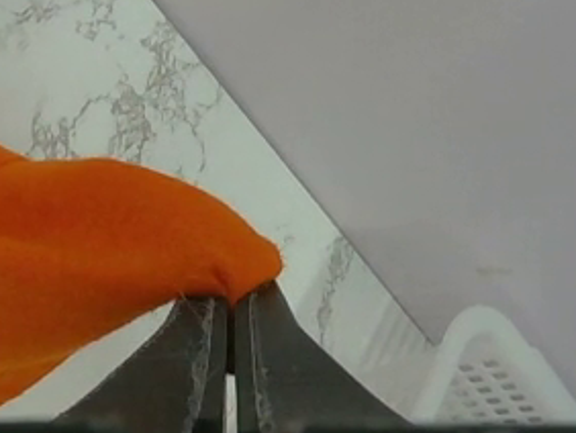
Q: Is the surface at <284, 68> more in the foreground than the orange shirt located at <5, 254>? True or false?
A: False
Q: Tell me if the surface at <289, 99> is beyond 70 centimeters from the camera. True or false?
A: False
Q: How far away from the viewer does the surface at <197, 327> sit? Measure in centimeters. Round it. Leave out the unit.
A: 11
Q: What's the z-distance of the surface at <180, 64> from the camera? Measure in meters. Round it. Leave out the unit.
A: 0.42
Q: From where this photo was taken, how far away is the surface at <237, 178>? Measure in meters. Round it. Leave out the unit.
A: 0.44
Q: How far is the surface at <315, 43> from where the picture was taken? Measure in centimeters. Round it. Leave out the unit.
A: 39
